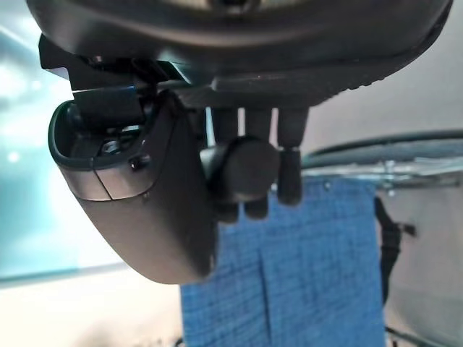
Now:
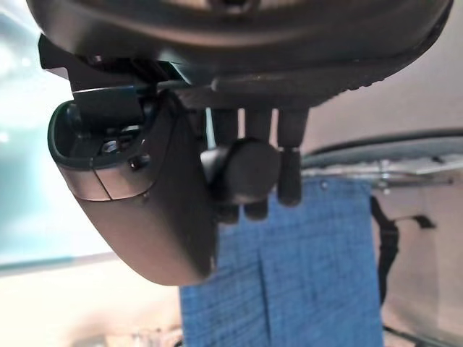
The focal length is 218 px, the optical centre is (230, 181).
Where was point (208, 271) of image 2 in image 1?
on the gripper
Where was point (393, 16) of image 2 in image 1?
on the gripper
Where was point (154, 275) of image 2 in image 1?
on the gripper
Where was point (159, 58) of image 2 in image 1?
on the gripper
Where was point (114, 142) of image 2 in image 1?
on the gripper
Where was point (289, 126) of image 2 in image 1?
on the gripper
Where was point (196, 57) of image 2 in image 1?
on the gripper
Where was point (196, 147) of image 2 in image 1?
on the gripper
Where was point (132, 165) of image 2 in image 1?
on the gripper
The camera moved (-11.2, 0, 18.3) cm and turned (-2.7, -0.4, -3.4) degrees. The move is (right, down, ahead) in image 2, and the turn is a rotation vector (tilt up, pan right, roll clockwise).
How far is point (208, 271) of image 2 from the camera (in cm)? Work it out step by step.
Match in image 1: it moves with the camera, so can't triangulate
Depth: about 8.2 cm
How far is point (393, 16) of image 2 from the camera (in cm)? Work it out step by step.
Match in image 1: it moves with the camera, so can't triangulate
Depth: about 4.0 cm
